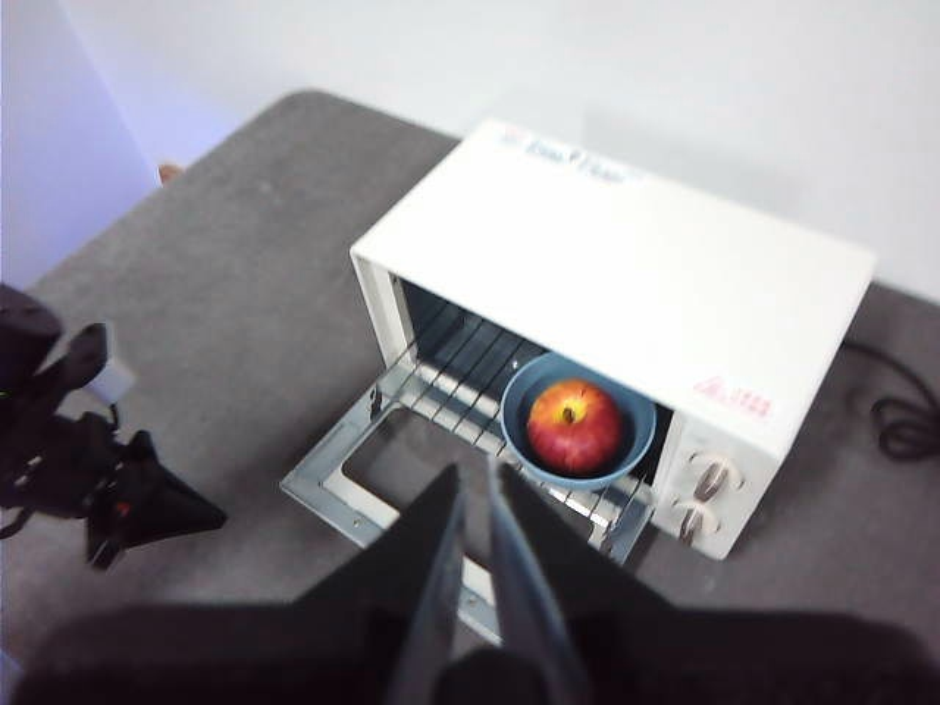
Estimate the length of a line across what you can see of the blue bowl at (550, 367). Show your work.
Physical size ≈ 11.5 cm
Edge pixels: (504, 394), (638, 461)
Size in the image = √((638 − 504)² + (461 − 394)²) = 150 px
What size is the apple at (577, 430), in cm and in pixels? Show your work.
Physical size ≈ 7.2 cm
Edge pixels: (541, 394), (608, 461)
Size in the image = √((608 − 541)² + (461 − 394)²) = 95 px
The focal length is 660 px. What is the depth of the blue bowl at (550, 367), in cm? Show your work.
Depth = focal length × physical size ÷ size in the image = 660 × 11.5 ÷ 150 = 50.6 cm
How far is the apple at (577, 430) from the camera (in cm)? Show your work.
Depth = focal length × physical size ÷ size in the image = 660 × 7.2 ÷ 95 = 50.0 cm
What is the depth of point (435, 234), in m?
0.545
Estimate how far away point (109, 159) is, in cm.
142.1
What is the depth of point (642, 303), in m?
0.486
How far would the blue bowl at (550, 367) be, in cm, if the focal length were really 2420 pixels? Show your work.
Depth = focal length × physical size ÷ size in the image = 2420 × 11.5 ÷ 150 = 185.5 cm
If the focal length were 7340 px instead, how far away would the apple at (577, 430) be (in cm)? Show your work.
Depth = focal length × physical size ÷ size in the image = 7340 × 7.2 ÷ 95 = 556.3 cm
